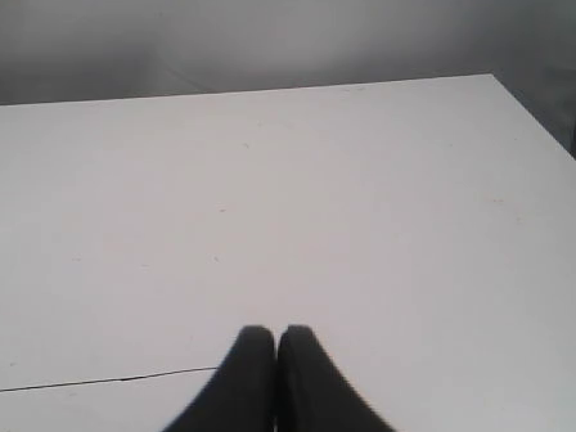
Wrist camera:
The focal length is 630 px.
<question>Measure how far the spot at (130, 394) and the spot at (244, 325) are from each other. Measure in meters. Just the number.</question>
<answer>0.079</answer>
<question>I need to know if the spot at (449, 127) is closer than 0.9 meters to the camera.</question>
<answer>yes</answer>
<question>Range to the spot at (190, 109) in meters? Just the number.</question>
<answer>0.655</answer>
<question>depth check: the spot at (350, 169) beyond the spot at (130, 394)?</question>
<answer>yes</answer>
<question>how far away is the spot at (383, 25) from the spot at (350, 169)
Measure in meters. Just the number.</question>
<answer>0.247</answer>
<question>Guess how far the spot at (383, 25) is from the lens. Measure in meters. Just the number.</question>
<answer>0.715</answer>
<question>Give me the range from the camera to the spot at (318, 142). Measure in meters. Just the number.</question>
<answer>0.589</answer>
